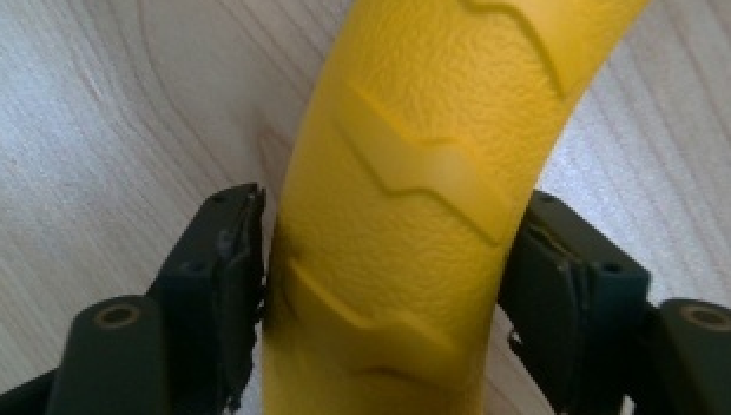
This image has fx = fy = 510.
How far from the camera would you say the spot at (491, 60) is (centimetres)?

approx. 6.4 centimetres

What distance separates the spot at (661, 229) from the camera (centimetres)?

approx. 11.8 centimetres

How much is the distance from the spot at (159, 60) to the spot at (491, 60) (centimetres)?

approx. 7.4 centimetres

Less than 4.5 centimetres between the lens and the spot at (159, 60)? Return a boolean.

false

